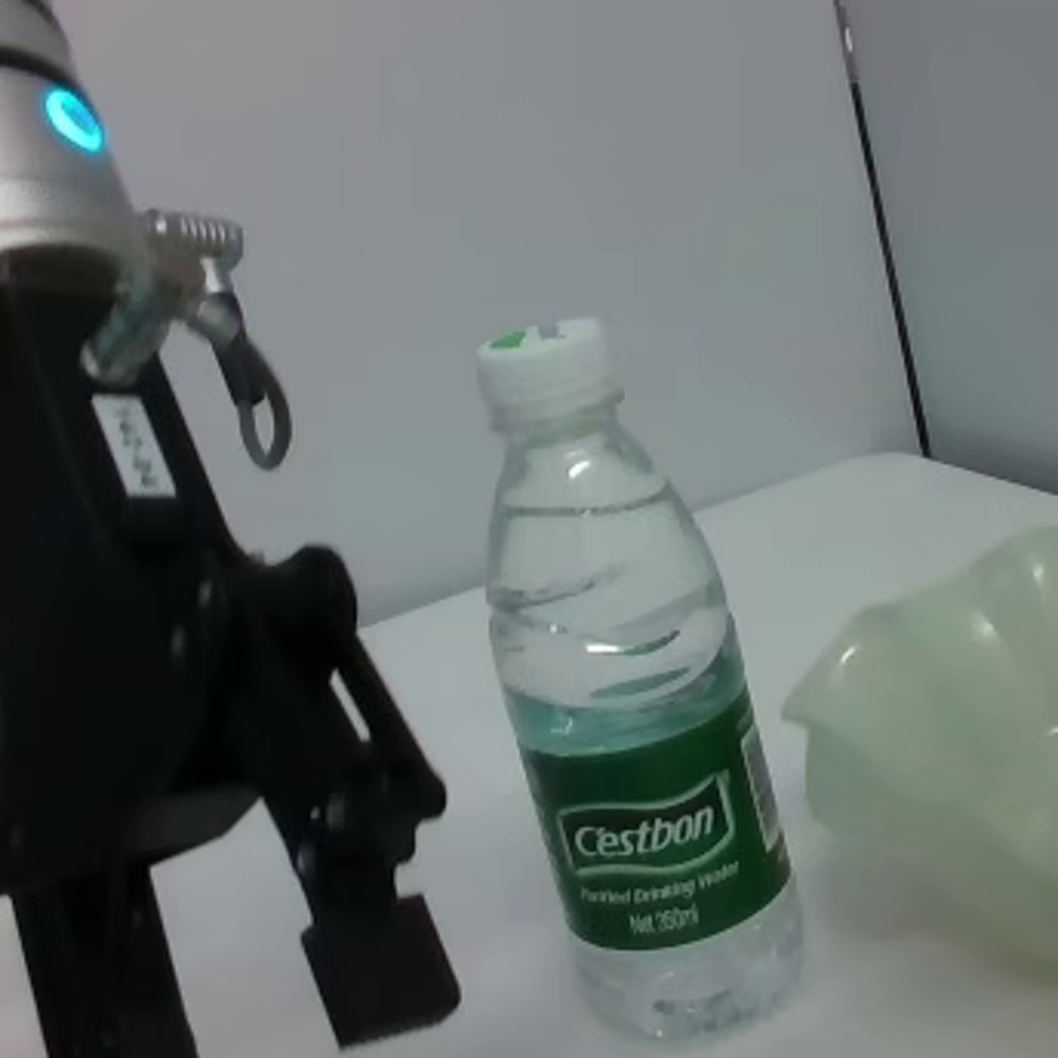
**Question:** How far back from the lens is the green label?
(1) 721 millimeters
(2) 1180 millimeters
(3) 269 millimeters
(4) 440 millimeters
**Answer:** 4

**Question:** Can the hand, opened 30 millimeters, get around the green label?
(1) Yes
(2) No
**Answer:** 2

